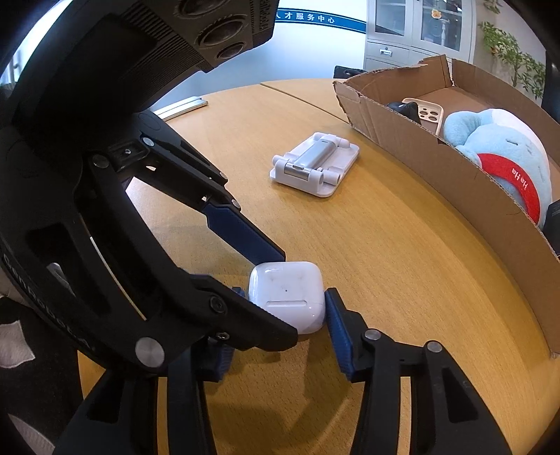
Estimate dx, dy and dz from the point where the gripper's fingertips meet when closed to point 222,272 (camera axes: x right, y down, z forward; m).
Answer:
(-0.041, -0.006, 0.015)

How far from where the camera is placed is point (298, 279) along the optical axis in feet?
0.381

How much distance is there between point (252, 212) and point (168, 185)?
8.9 centimetres

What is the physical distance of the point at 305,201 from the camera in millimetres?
187

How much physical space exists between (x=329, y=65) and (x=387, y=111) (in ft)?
4.997

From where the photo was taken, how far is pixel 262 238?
12.2cm

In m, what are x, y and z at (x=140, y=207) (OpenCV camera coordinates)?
(-0.150, -0.024, 0.196)

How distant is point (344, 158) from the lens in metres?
0.211

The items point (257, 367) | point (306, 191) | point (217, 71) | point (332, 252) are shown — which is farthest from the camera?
point (217, 71)

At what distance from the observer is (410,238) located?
0.155m

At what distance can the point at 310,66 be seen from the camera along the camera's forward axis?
120.7cm

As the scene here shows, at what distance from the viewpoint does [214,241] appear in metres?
0.163

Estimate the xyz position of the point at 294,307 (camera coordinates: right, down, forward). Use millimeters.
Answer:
(7, 40, 105)

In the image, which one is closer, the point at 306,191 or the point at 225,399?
the point at 225,399

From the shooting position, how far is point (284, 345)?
0.084 metres

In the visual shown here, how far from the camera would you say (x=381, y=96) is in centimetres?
27.5

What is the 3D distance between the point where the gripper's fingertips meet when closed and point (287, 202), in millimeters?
85

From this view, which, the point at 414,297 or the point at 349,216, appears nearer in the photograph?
the point at 414,297

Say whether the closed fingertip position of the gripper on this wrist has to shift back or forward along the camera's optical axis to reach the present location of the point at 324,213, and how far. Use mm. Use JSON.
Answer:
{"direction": "forward", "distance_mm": 47}

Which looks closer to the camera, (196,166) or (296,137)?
(196,166)

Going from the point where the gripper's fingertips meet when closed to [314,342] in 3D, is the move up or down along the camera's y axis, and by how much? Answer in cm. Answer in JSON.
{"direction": "down", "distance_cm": 2.8}

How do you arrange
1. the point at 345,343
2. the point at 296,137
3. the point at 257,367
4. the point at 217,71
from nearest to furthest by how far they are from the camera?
1. the point at 345,343
2. the point at 257,367
3. the point at 296,137
4. the point at 217,71

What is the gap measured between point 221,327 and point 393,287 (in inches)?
4.61

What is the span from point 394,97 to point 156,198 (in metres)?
0.390

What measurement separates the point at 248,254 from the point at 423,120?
1.071 feet

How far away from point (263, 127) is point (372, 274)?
0.268 m

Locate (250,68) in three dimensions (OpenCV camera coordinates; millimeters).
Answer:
(-201, -1083, 1141)
